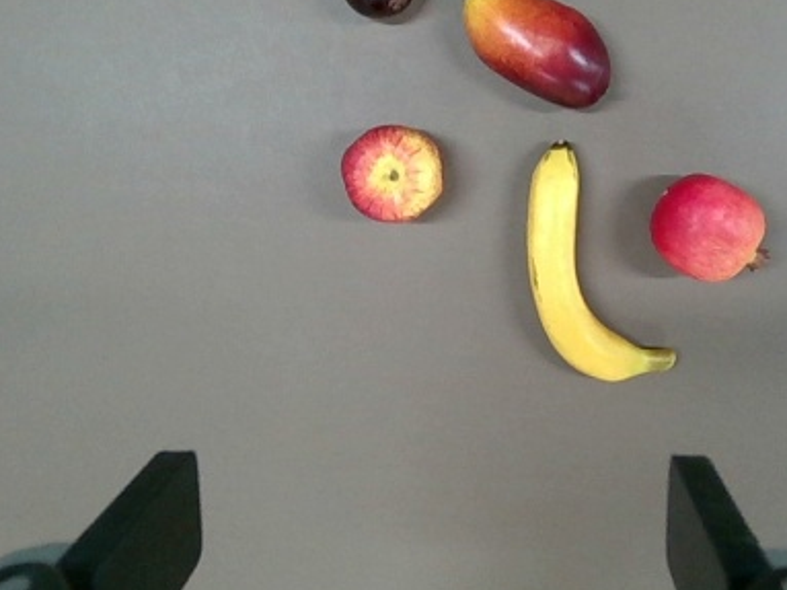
Query: The banana lands on which side, right or left, if the image is flipped side-to-side?
Result: left
Query: Sweeping a sheet leftward across the whole view, which ends up covered first: the apple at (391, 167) or the banana?
Result: the banana
Query: From the wrist camera's view, on which side of the gripper, left or right, could another object sit while sharing the apple's side?
Result: left
